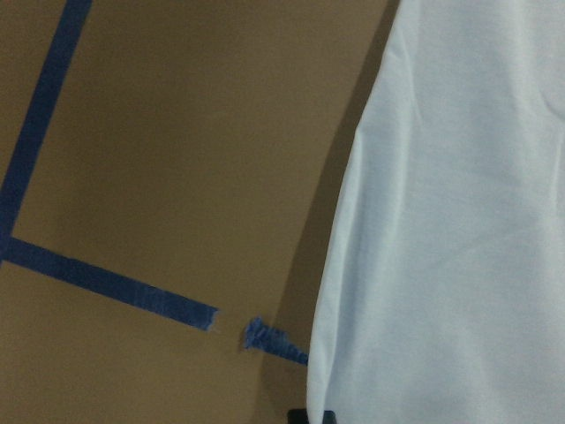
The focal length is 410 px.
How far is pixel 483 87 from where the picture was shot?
0.536 ft

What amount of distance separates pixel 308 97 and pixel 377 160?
3.7 centimetres

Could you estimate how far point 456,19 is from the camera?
163 millimetres

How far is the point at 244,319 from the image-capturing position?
0.537 feet

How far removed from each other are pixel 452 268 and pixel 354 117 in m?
0.072

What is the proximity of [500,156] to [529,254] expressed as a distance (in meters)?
0.041

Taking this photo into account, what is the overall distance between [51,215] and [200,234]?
0.061 metres

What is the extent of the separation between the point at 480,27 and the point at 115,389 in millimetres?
206

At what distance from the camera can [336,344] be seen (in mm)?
162

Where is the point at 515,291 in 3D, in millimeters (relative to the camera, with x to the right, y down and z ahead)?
(92, 31, 163)

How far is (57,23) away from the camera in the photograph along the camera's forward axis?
16.6 centimetres

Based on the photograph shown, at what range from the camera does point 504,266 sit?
0.163 metres

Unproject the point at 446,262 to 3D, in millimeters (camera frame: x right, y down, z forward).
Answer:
(65, 19, 164)

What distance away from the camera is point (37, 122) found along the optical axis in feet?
0.543

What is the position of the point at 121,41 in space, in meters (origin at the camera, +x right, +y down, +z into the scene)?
(-0.065, -0.070, 0.165)

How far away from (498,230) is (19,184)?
0.193 meters

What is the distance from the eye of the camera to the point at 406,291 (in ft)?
0.537

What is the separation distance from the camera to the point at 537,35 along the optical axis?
0.534 feet
